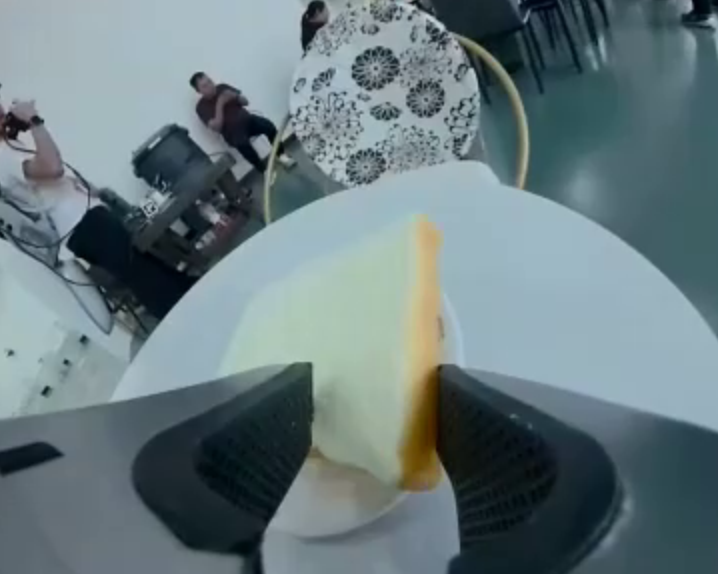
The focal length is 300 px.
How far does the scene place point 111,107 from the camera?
1.94m

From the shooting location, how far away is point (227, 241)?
162.6 centimetres

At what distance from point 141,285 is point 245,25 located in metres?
2.93

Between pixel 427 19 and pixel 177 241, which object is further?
pixel 177 241

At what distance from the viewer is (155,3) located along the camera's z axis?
1.81m

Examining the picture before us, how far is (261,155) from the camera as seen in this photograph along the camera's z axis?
9.273 feet

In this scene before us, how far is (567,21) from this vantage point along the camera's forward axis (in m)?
0.98

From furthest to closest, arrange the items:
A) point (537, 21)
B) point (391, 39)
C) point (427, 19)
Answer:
point (537, 21), point (391, 39), point (427, 19)

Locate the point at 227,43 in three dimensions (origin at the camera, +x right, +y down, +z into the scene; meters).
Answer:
(-1.403, -2.428, 2.330)

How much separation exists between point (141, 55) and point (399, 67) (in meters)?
3.08

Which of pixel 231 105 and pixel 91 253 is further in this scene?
pixel 231 105

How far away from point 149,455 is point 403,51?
2.007 feet

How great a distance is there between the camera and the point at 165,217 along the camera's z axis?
1.22m

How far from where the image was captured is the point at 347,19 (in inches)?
17.31

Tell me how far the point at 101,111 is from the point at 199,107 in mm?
917

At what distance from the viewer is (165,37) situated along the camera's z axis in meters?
1.99

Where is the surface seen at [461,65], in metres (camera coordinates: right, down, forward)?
(0.172, -0.361, 0.400)
